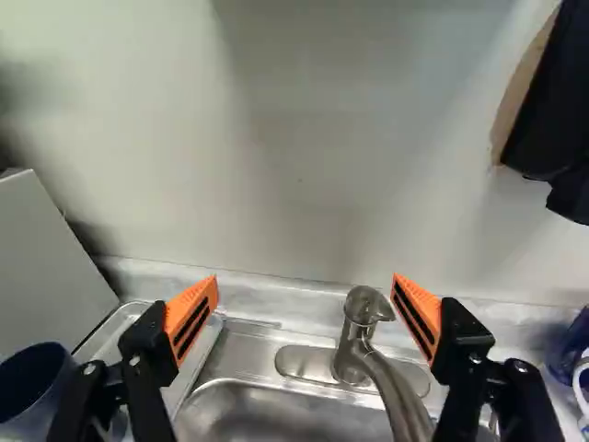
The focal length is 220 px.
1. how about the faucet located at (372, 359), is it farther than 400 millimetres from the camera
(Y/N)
N
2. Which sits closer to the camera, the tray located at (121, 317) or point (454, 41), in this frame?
Looks like point (454, 41).
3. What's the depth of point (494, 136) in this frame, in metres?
It's roughly 0.255 metres from the lens.
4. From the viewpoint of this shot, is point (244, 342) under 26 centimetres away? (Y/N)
N
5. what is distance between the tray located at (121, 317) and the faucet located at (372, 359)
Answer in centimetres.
Best guess: 50.8 centimetres.
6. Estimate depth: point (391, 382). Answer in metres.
Maybe 0.202 metres.
